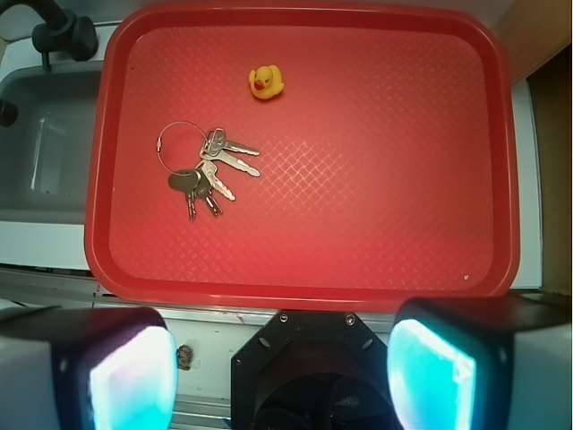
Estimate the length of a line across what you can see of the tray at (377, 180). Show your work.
Actual size ≈ 41.4 cm
Opposite edges: (93, 146), (515, 163)
Size in pixels = √((515 − 93)² + (163 − 146)²) = 422 px
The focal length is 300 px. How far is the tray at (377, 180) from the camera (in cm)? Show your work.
Depth = focal length × actual size ÷ size in pixels = 300 × 41.4 ÷ 422 = 29.4 cm
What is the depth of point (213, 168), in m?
0.290
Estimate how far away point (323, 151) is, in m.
0.289
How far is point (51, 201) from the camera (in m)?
0.309
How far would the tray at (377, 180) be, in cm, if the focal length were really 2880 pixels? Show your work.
Depth = focal length × actual size ÷ size in pixels = 2880 × 41.4 ÷ 422 = 282.5 cm
